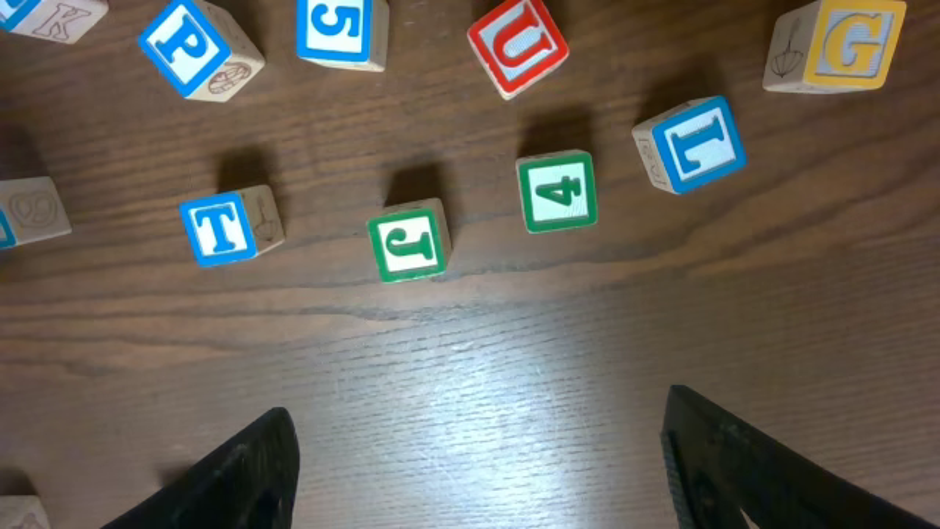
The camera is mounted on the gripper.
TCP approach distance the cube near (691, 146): 5 inches.
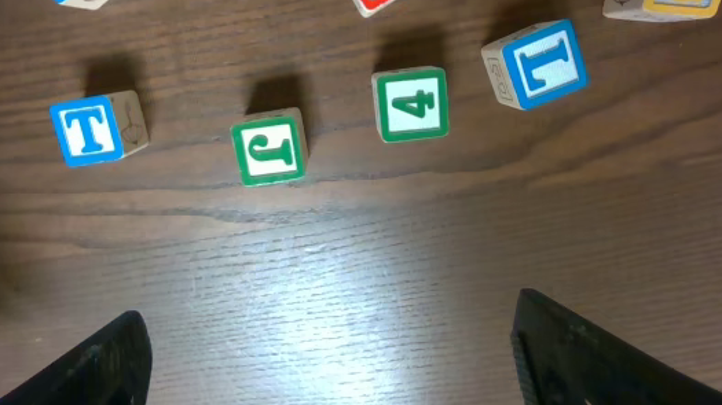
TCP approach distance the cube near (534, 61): 5 inches.
